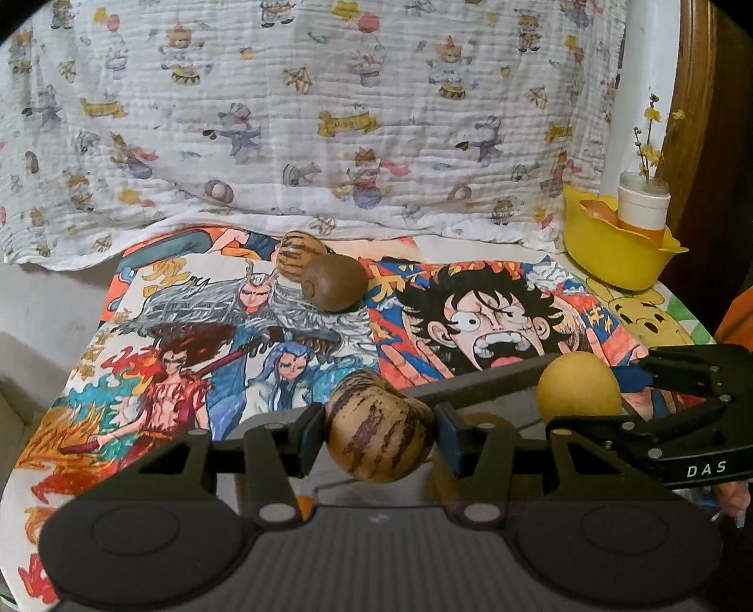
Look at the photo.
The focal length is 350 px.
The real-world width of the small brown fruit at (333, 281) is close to 0.062 meters.
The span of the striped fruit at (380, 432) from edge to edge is 0.046 meters.
